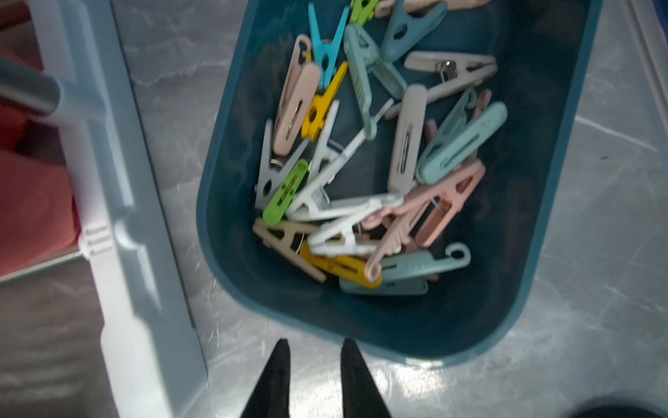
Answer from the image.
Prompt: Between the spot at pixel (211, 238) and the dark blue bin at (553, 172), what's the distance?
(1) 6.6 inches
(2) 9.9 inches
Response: (1)

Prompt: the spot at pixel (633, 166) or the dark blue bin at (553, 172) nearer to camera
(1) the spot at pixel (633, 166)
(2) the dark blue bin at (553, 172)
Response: (2)

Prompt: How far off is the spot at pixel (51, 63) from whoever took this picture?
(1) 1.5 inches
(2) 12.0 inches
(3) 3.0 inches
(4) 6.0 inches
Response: (4)

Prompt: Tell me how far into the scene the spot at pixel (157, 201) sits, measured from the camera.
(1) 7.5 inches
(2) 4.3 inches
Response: (1)

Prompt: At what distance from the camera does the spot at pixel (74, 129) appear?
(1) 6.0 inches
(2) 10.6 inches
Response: (1)

